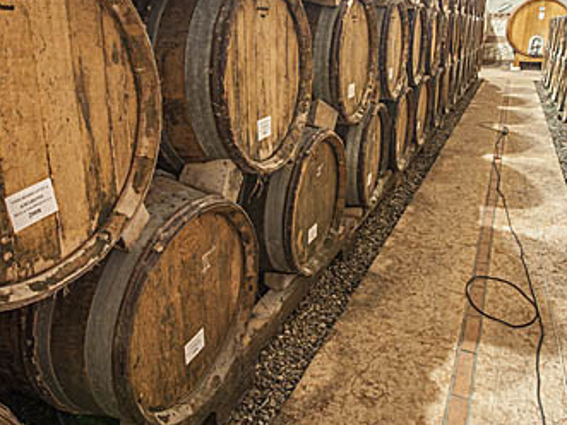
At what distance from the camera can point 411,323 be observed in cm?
309

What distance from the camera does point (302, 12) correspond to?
2.30 meters

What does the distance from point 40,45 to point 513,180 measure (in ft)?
18.7

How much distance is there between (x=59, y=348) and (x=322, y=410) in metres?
1.37

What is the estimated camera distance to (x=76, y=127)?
48.8 inches

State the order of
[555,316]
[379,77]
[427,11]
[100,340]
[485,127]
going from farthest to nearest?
[485,127] > [427,11] > [379,77] > [555,316] > [100,340]

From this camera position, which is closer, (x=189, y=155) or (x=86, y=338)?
(x=86, y=338)

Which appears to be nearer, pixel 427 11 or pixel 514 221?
pixel 514 221

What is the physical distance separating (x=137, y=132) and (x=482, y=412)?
6.98 ft

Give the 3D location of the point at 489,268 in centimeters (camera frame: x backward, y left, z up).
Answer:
(-374, -159, -42)

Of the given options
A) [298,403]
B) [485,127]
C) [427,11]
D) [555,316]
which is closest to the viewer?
[298,403]

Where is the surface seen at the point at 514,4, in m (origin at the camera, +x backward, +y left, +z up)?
(-17.48, -8.79, 7.95)

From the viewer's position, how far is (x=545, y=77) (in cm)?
1342

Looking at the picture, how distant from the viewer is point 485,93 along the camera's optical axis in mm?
12129

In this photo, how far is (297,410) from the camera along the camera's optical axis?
2.42 metres

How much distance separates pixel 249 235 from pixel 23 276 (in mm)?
1074

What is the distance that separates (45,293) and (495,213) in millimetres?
4489

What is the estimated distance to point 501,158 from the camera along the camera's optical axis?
659 centimetres

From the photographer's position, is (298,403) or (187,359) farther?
(298,403)

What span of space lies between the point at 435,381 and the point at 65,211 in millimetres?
2139

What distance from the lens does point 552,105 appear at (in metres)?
10.3

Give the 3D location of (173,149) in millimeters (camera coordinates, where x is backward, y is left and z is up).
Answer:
(-1921, 451, 262)

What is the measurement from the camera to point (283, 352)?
9.18 feet
